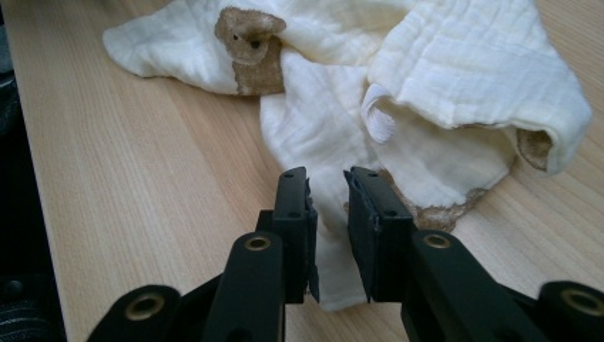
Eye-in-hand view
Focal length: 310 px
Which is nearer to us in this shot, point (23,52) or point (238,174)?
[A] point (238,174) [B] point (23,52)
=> A
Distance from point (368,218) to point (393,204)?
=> 0.7cm
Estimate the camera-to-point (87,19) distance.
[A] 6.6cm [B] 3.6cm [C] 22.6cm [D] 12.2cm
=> C
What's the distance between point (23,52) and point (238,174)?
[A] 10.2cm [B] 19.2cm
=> B
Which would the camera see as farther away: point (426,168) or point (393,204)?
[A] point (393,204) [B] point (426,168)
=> B
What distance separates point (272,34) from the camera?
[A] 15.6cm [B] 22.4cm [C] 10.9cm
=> A
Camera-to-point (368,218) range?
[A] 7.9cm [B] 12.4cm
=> A
